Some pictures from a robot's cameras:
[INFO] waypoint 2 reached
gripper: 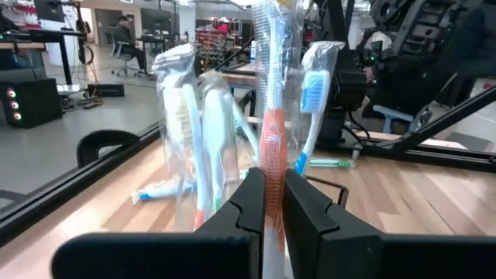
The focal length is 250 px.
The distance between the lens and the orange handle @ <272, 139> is 10.0 centimetres.
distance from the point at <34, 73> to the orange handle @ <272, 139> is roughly 351.8 centimetres
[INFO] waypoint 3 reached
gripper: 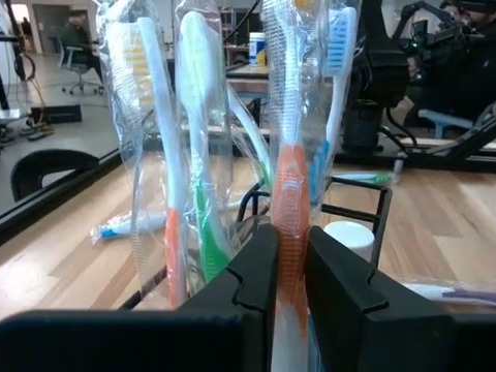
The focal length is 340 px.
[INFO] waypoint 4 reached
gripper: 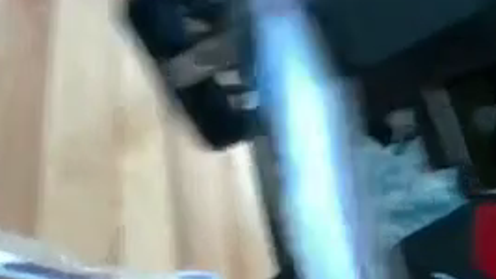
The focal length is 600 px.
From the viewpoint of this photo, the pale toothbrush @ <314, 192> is 8.4 centimetres away.
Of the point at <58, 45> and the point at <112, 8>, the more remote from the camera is the point at <112, 8>.
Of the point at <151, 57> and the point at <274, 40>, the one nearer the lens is the point at <274, 40>.
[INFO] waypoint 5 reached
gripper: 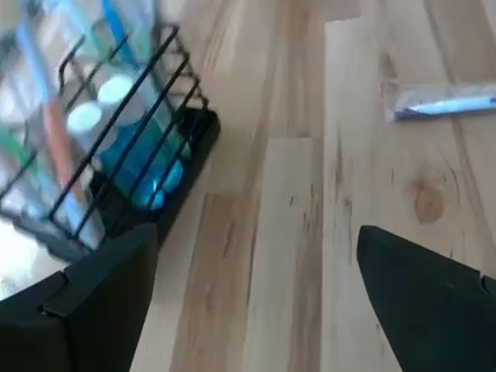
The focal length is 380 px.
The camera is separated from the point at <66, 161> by 18.7 centimetres.
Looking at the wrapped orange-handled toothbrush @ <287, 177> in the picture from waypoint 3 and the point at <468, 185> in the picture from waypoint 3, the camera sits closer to the wrapped orange-handled toothbrush @ <287, 177> in the picture from waypoint 3.
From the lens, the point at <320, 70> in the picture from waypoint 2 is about 17.7 centimetres away.
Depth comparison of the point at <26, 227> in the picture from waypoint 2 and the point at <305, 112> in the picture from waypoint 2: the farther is the point at <26, 227> in the picture from waypoint 2.
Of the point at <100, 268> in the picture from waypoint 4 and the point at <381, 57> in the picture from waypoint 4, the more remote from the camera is the point at <100, 268> in the picture from waypoint 4.
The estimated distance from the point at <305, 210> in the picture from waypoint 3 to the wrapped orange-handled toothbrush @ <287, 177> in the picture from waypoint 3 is 1.1 centimetres.
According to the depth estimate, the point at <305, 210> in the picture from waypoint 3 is 9.9 centimetres from the camera.
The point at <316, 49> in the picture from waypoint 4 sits 8.9 centimetres from the camera.
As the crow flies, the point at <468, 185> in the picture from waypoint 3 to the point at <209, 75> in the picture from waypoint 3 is 46.1 centimetres.
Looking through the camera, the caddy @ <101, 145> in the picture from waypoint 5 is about 21.2 centimetres away.
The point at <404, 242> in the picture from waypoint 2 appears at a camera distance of 3.5 centimetres.
